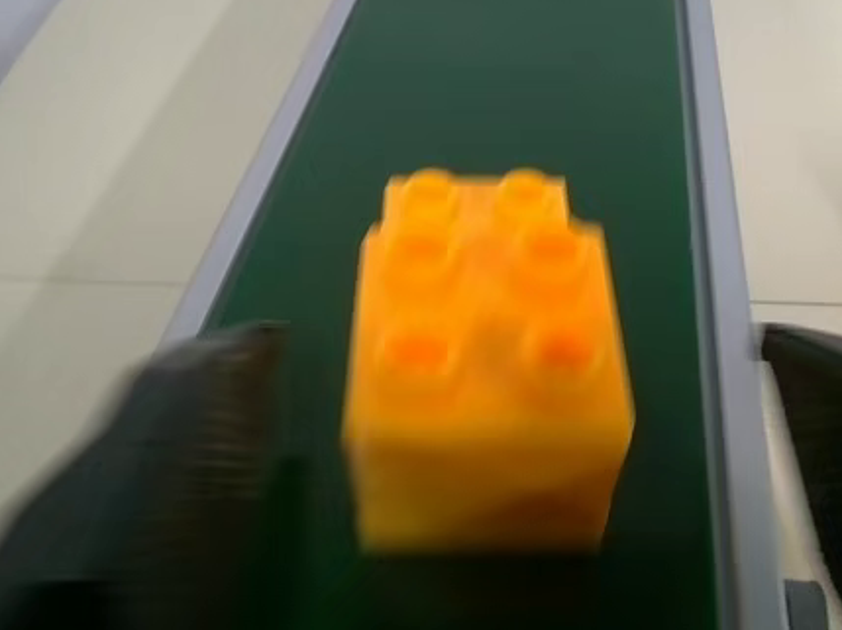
- Determine the length of the yellow-orange studded block. Measure in m.
- 0.052 meters
- Judging by the image, how wide do you think the yellow-orange studded block is? Measure in m.
- 0.031 meters
